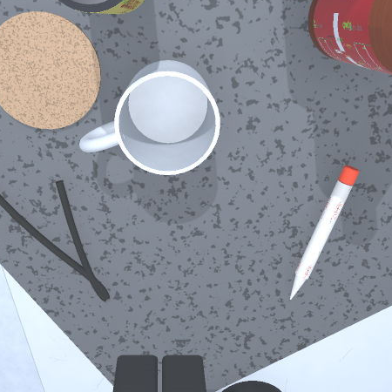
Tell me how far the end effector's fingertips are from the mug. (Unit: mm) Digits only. 293
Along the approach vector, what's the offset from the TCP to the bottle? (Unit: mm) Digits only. 159
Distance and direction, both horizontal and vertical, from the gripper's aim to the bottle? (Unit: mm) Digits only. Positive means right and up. [118, 73]
